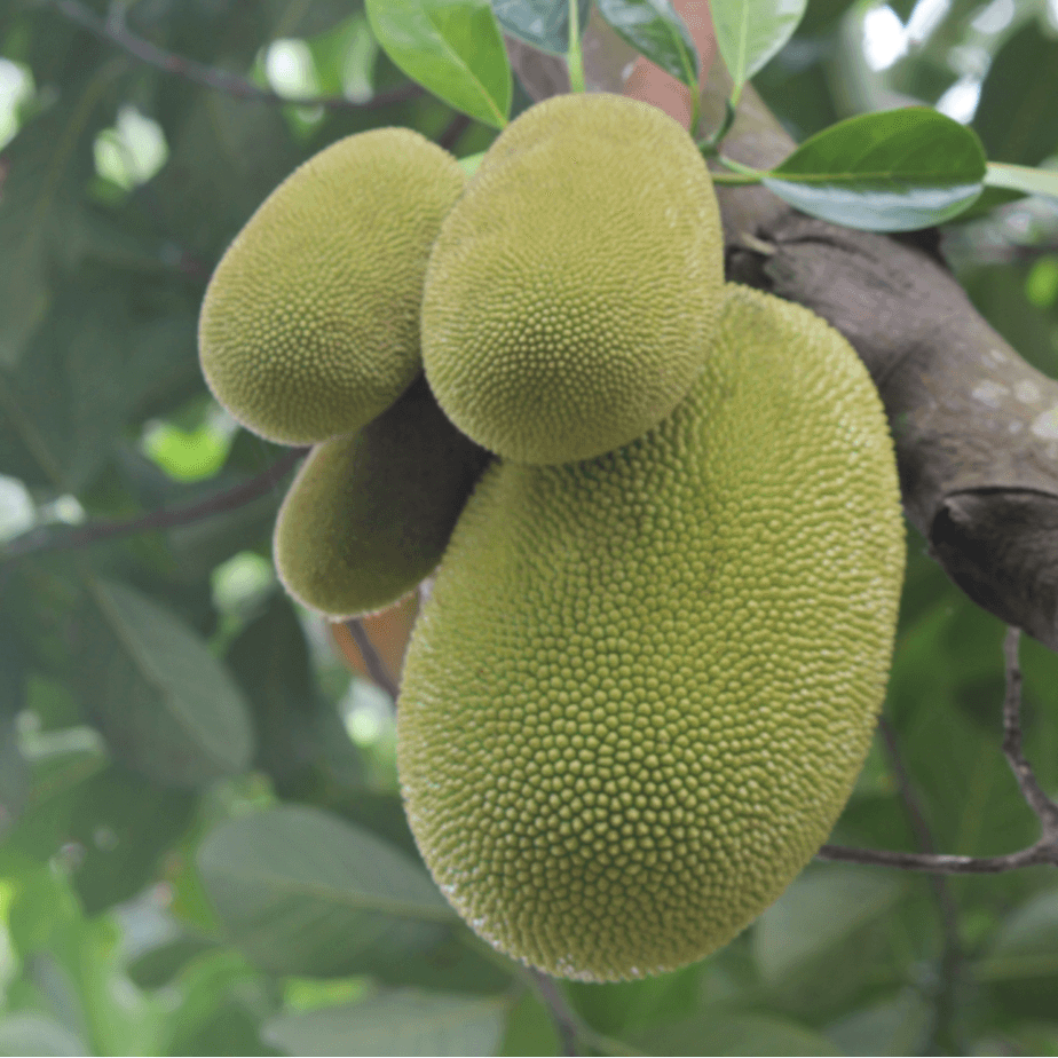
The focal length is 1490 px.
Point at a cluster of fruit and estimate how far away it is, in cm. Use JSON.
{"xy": [591, 515], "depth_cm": 70.5}
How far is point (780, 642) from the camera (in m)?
0.67
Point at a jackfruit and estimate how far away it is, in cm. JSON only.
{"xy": [662, 660], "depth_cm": 65.5}
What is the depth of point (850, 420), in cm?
75.1
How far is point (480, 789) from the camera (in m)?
0.66
